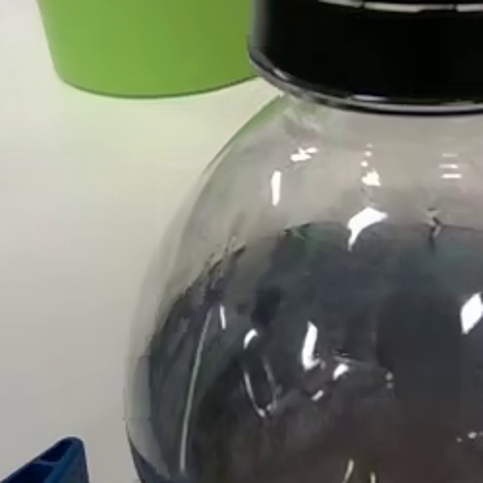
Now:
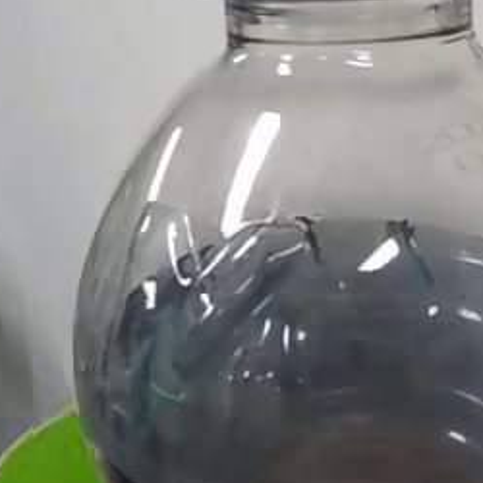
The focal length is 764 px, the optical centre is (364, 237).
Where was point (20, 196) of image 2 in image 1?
out of view
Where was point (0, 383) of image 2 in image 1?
out of view
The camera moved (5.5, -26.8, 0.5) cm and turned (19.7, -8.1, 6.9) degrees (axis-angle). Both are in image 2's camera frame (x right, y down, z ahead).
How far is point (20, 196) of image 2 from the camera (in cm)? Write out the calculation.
In image 1: out of view, so can't triangulate
Depth ≈ 119.2 cm
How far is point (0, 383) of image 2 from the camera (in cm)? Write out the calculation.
In image 1: out of view, so can't triangulate
Depth ≈ 155.8 cm
